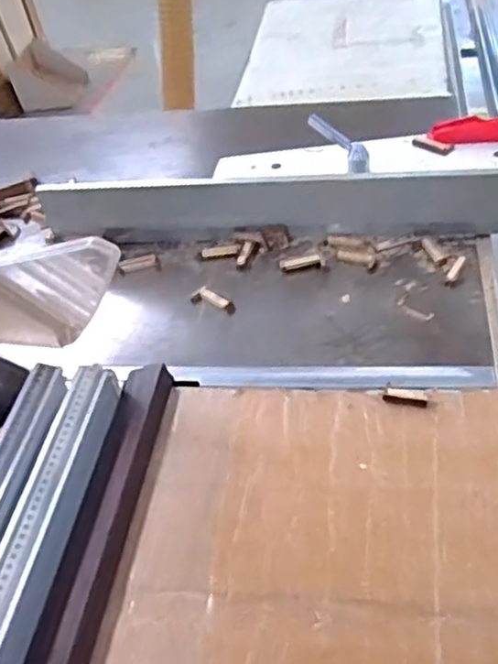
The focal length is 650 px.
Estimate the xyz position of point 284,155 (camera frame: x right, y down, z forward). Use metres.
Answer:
(0.057, -0.269, 1.044)

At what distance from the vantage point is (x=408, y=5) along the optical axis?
1575 millimetres

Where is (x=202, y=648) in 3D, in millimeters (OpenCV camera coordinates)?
(-40, 272, 534)

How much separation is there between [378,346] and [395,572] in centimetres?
29.8

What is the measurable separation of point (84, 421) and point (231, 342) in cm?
21.7

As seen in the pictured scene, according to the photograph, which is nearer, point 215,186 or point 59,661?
point 59,661

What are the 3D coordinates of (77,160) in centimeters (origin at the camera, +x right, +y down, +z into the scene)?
(-31.2, -30.9, 127.3)

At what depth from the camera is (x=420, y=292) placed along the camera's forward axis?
85.2 cm

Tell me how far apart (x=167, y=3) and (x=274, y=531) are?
2.334 m

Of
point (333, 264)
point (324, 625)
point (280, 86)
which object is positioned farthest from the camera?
point (280, 86)

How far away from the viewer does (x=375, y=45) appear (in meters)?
1.445

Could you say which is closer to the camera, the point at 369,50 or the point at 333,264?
the point at 333,264

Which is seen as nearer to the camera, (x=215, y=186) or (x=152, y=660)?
(x=152, y=660)

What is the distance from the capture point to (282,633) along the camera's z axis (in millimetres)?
535

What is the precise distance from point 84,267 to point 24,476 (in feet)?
0.719

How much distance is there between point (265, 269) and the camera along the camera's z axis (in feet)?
3.048

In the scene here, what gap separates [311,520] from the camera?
24.31 inches

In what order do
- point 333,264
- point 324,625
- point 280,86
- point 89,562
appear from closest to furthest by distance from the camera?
point 324,625 → point 89,562 → point 333,264 → point 280,86

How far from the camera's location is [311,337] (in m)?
0.808

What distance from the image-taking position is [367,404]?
71.6 centimetres

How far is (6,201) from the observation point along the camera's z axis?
3.776 feet

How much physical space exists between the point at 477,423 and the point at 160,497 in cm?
34.2

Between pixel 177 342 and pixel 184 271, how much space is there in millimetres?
142
